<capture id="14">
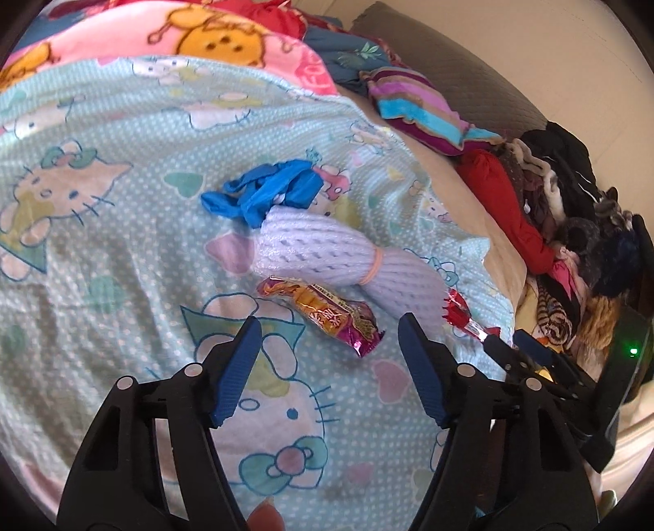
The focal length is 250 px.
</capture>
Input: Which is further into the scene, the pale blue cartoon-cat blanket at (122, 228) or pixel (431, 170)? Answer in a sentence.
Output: Of the pale blue cartoon-cat blanket at (122, 228) and pixel (431, 170), the more remote from the camera is pixel (431, 170).
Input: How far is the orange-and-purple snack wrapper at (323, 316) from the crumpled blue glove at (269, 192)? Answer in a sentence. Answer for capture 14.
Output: Between the orange-and-purple snack wrapper at (323, 316) and the crumpled blue glove at (269, 192), the distance is 2.9 inches.
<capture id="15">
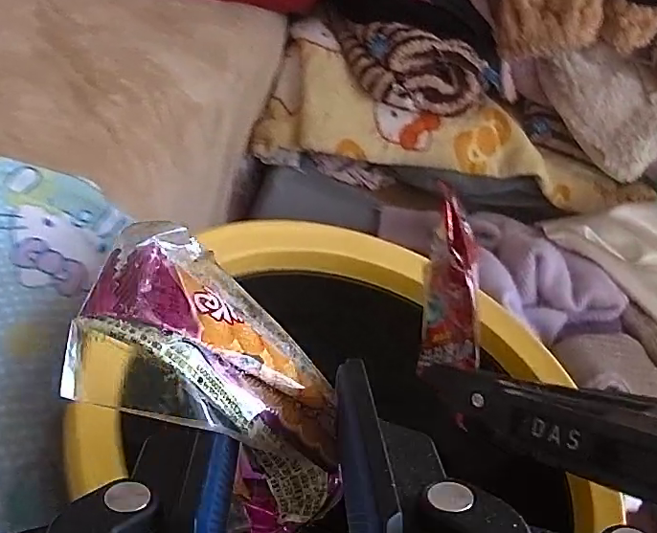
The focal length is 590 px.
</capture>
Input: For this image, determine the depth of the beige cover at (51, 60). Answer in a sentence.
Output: Relative to the camera, the beige cover at (51, 60) sits at a depth of 17.6 inches.
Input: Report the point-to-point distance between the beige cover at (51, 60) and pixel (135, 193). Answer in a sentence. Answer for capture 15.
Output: The segment joining the beige cover at (51, 60) and pixel (135, 193) has a length of 6.8 inches.
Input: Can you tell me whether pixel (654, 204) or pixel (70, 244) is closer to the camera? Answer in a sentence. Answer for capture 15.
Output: Checking pixel (654, 204) against pixel (70, 244), the one with less depth is pixel (70, 244).
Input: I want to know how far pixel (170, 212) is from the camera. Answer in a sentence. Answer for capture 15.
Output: Looking through the camera, pixel (170, 212) is about 17.4 inches away.
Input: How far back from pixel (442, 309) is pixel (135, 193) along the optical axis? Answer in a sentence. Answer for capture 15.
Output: Relative to pixel (442, 309), pixel (135, 193) is further back by 5.5 inches.
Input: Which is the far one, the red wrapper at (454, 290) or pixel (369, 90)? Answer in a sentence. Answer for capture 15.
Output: Between the red wrapper at (454, 290) and pixel (369, 90), the object deeper in the scene is pixel (369, 90).
